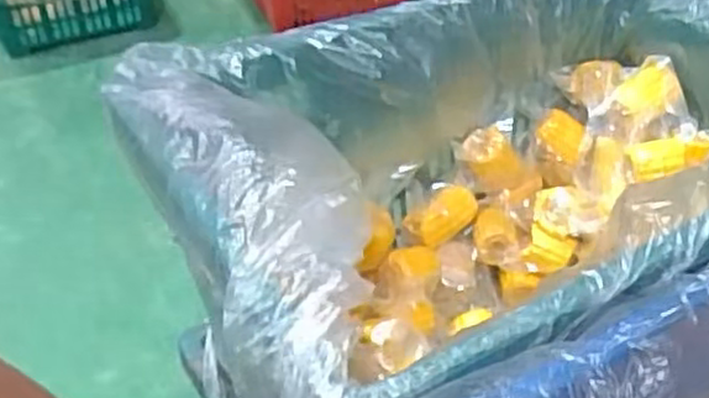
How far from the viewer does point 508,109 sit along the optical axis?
0.833 meters

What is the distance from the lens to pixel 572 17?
78.3 centimetres

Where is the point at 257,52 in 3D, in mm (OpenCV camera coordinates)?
(-70, -109, 641)

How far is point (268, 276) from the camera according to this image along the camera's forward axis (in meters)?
0.448

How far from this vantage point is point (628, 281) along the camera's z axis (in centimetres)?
47.8

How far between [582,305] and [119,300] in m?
0.870

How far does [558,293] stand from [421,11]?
0.324 metres

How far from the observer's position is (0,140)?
1460mm

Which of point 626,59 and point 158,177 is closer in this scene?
point 158,177

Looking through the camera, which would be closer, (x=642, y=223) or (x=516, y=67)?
(x=642, y=223)

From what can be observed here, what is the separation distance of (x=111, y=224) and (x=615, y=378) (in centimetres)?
103.5

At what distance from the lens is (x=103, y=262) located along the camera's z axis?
1252 mm

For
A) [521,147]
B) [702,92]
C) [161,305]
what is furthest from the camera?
[161,305]

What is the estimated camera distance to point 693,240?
50.1 centimetres

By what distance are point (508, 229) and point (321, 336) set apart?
42.1cm

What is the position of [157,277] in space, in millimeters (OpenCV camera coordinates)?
(-272, 112, 1226)

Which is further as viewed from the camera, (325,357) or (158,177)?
(158,177)

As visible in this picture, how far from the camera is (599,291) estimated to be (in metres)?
0.475

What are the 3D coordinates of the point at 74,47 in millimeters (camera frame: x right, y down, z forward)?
(-492, -270, 1597)

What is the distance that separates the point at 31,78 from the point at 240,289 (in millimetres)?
1212

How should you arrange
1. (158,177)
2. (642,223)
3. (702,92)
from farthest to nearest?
(702,92) > (158,177) > (642,223)

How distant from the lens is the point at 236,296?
452 mm

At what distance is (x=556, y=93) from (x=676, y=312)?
1.479ft
